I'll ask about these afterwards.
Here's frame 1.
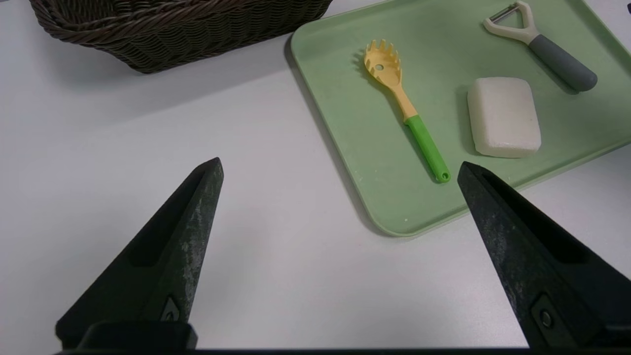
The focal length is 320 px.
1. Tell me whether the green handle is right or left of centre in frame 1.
Right.
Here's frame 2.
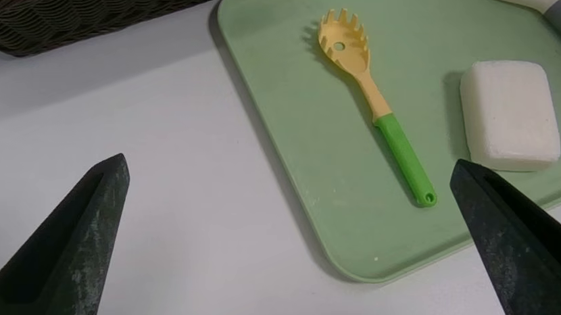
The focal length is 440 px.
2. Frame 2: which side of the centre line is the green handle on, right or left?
Right.
